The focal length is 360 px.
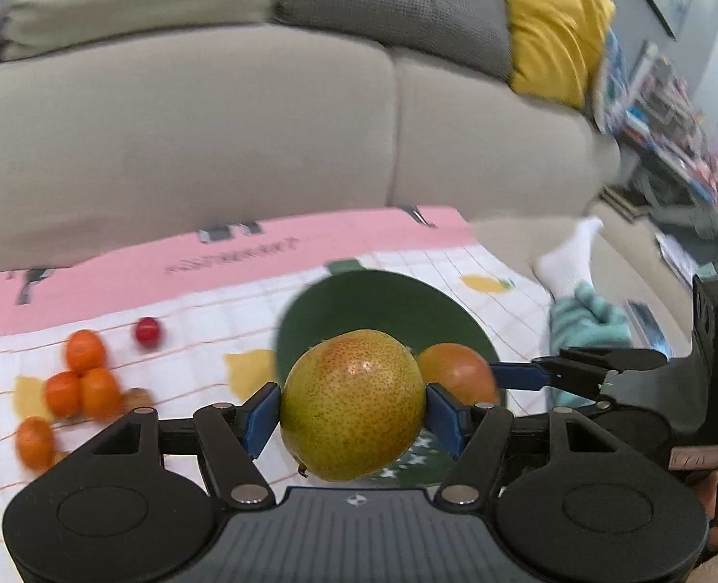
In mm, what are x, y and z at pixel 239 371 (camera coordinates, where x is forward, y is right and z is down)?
(305, -108, 72)

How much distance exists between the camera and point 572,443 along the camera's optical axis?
79mm

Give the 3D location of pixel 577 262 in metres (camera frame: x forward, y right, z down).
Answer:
(0.519, 0.366, -0.051)

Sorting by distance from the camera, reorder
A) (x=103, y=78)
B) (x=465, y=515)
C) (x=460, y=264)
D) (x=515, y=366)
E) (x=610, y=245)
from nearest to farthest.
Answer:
(x=465, y=515) → (x=515, y=366) → (x=103, y=78) → (x=460, y=264) → (x=610, y=245)

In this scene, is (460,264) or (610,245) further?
(610,245)

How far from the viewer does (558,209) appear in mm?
828

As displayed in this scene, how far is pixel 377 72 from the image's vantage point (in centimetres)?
48.0

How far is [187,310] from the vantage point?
33.9cm

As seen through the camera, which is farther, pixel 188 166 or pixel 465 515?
pixel 188 166

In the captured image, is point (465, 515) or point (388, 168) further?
point (388, 168)

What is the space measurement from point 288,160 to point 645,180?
1348mm

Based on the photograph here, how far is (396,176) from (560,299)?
0.32m

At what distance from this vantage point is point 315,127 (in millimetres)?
462

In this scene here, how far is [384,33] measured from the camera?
18.49 inches

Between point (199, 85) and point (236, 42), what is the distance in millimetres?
81

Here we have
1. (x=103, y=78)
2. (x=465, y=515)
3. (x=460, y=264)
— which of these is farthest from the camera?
(x=460, y=264)

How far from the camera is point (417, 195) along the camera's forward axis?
23.59 inches

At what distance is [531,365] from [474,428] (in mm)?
128

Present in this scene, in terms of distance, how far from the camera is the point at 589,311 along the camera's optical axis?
0.39 meters

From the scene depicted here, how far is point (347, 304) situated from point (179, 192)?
0.902ft

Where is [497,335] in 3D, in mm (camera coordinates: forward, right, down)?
(416, 170, 54)

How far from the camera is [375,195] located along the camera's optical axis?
56.2cm

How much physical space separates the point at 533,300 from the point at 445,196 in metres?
0.26
